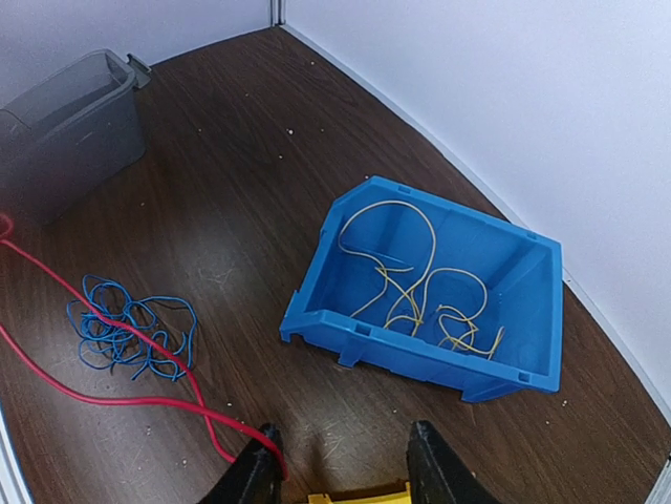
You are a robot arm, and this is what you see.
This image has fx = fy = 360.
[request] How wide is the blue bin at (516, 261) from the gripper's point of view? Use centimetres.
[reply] About 16.8 centimetres.
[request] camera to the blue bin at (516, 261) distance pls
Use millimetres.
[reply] About 343 millimetres.
